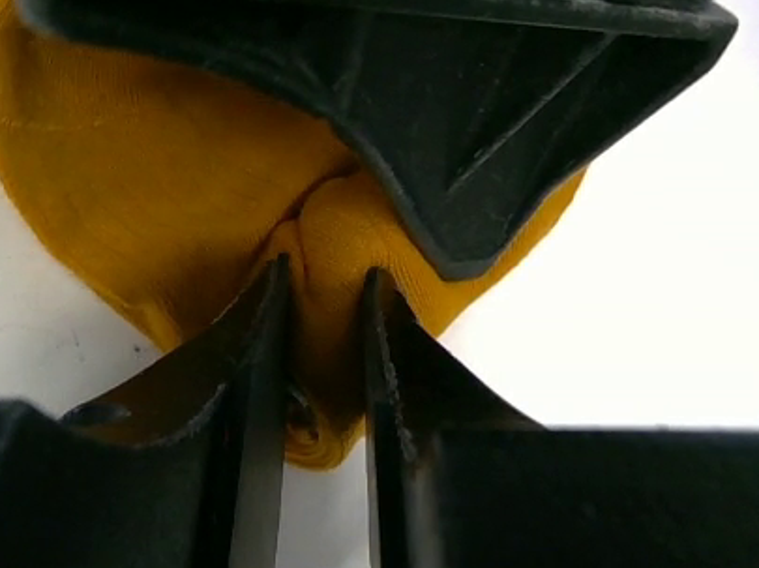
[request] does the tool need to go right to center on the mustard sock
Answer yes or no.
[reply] No
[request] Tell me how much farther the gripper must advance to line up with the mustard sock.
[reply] About 1.6 centimetres along the axis.
